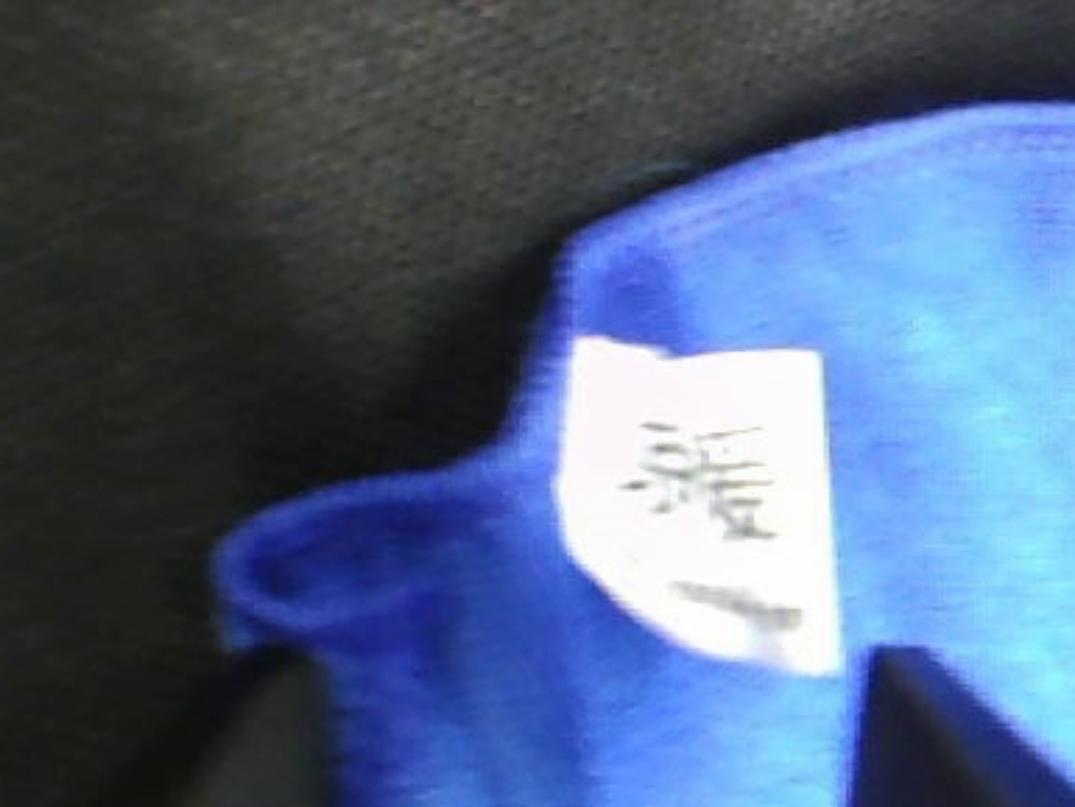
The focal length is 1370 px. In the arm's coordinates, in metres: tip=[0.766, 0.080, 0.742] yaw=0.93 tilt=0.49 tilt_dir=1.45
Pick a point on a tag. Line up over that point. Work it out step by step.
Tag: pixel (707, 504)
Spot straight below the gripper: (582, 748)
Offset right in the image ≈ 0.012 m
Offset up in the image ≈ 0.020 m
Image right, in the arm's axes = (cos(yaw), sin(yaw)) = (cos(0.93), sin(0.93)) = (0.598, 0.802)
Image up, in the arm's axes = (-sin(yaw), cos(yaw)) = (-0.802, 0.598)
Move = offset right · image right + offset up · image up = 0.012 · (0.598, 0.802) + 0.020 · (-0.802, 0.598) = (-0.009, 0.022) m
New position = tip + move = (0.766, 0.080) + (-0.009, 0.022) = (0.757, 0.102) m
Length of the move = √((-0.009)² + 0.022²) = 0.024 m
Lined up already (within 0.02 m)? 0.024 ≥ 0.02, so no
